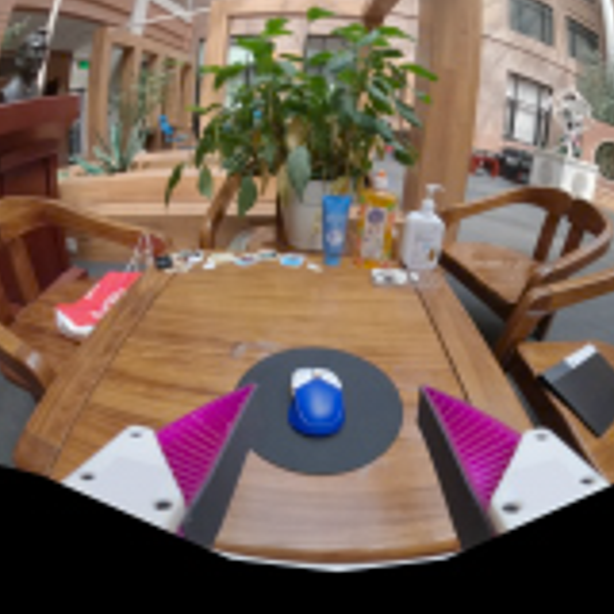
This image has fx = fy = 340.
Of point (566, 385) and point (320, 523), the one with the larger depth is point (566, 385).
From the viewpoint of this photo, point (174, 74) is 553.0cm away.
Of point (78, 362) and point (389, 224), nearest the camera position is point (78, 362).
Of point (259, 216) and point (312, 182), the one in front from the camera's view is point (312, 182).
